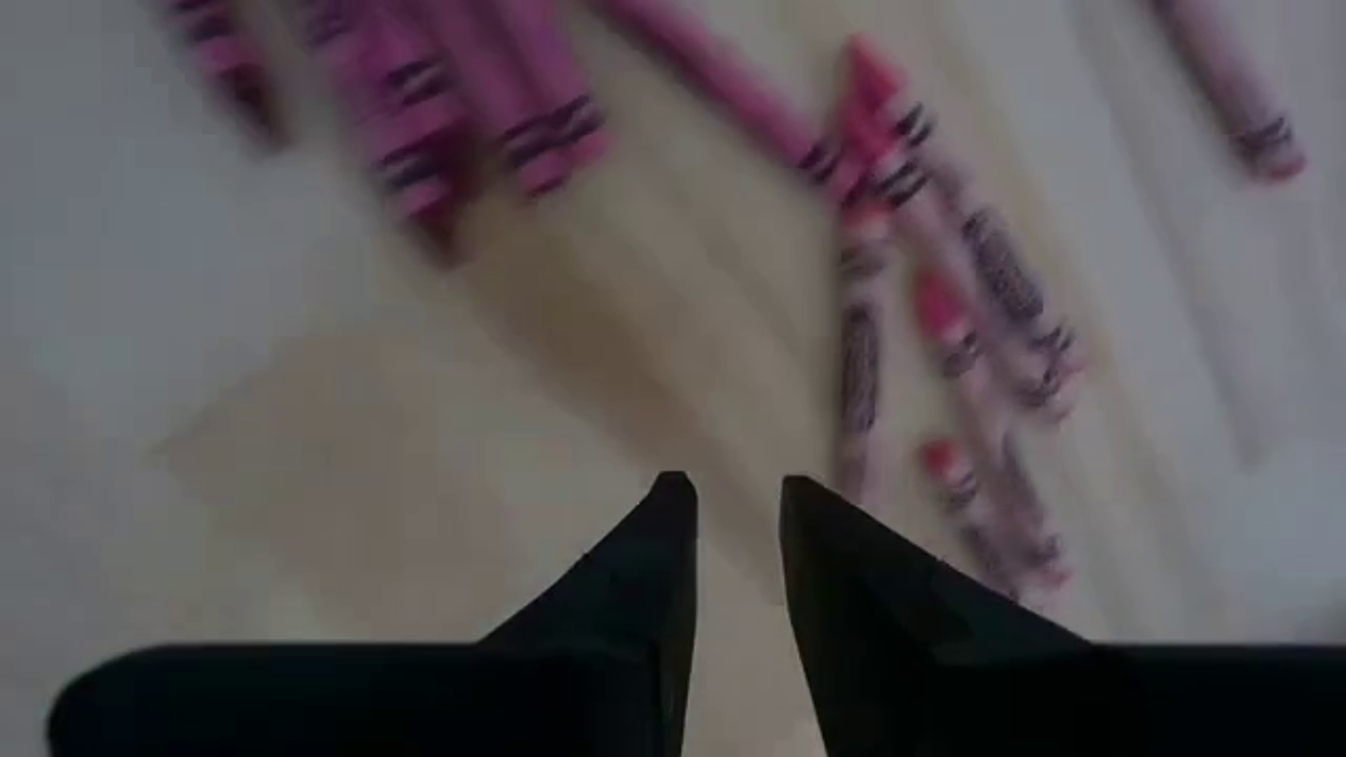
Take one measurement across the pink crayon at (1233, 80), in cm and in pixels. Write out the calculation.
Physical span ≈ 1.2 cm
Edges: (1208, 95), (1254, 69)
Span in pixels = √((1254 - 1208)² + (95 - 69)²) = 53 px
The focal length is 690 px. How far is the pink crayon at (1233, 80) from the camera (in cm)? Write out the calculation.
Depth = focal length × physical span / span in pixels = 690 × 1.2 / 53 = 15.6 cm
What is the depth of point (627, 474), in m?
0.15
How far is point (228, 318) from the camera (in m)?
0.13
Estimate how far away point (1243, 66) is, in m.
0.16
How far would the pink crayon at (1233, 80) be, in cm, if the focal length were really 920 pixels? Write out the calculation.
Depth = focal length × physical span / span in pixels = 920 × 1.2 / 53 = 20.8 cm
